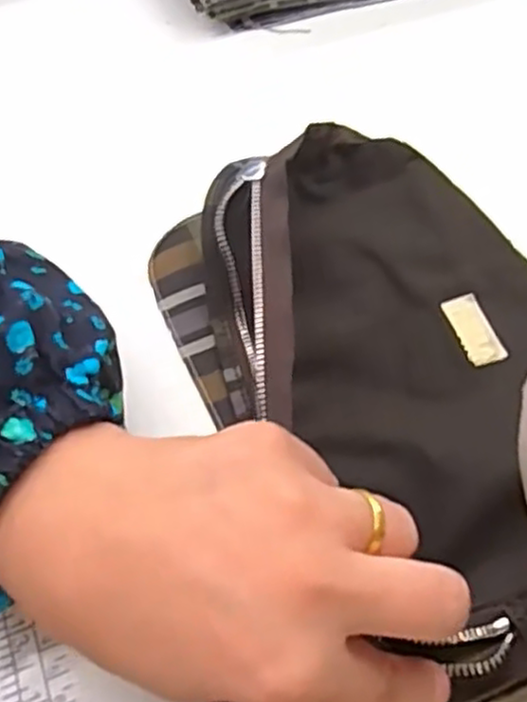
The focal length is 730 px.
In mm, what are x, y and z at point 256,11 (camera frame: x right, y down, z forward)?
(-5, -227, 465)

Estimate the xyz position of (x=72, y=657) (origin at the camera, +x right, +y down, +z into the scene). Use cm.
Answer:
(-6.8, 10.8, 26.9)

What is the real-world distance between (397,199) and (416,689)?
0.223 meters

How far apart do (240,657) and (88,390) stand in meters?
0.096

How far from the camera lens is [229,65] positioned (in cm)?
48.4

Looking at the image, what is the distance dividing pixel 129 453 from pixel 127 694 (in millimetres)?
94

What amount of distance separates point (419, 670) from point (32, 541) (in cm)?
13.2

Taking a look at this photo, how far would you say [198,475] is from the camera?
21.6cm

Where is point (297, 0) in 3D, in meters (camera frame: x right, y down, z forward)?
(0.023, -0.237, 0.469)

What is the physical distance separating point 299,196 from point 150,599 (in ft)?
0.763

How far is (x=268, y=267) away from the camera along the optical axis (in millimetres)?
309

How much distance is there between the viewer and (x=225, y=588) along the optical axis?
199 millimetres

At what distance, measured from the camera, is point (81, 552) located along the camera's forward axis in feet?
0.691

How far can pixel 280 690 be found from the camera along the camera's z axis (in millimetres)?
195

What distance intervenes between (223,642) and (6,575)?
0.069 metres

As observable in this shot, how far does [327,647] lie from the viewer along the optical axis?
199 millimetres

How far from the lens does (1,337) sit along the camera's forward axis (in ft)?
0.753

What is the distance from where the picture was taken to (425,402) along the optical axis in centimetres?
32.1
